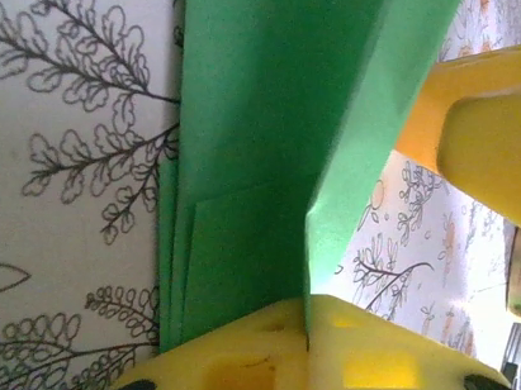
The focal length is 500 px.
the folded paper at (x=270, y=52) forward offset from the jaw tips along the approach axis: 0.012 meters
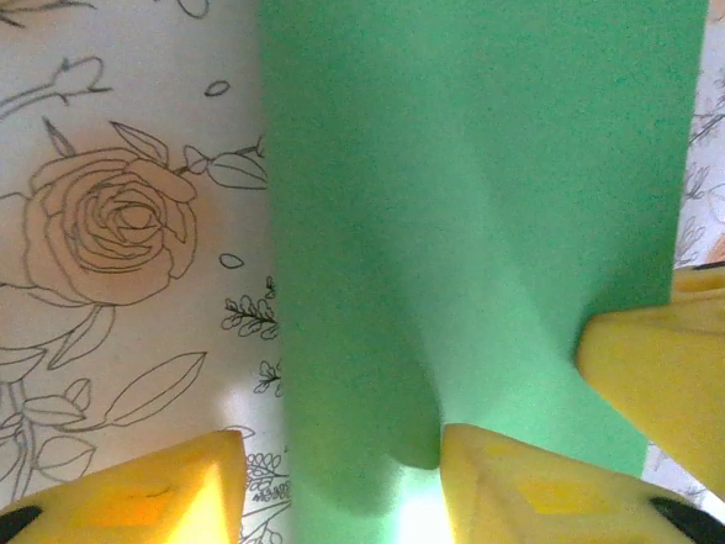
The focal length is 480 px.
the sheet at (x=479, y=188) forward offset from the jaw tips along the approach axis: 0.026 meters
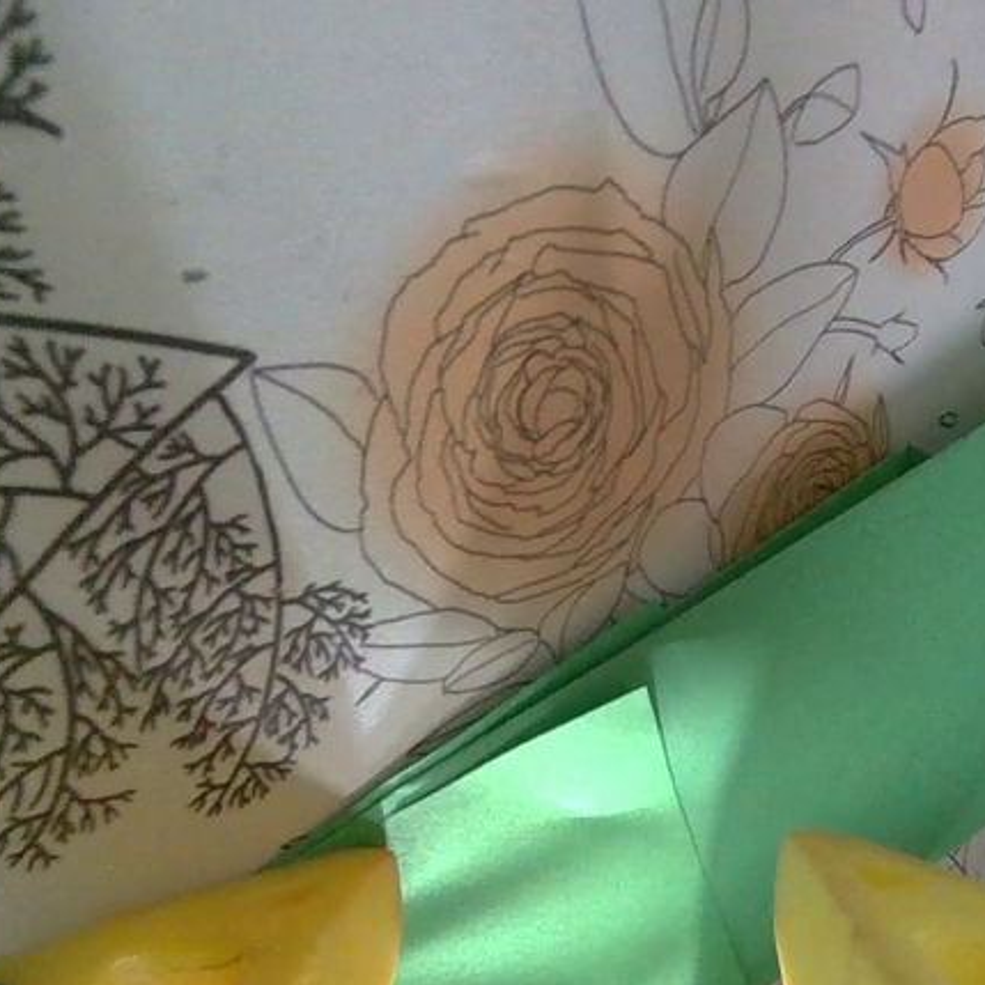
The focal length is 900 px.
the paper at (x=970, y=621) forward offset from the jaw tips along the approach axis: 0.045 meters
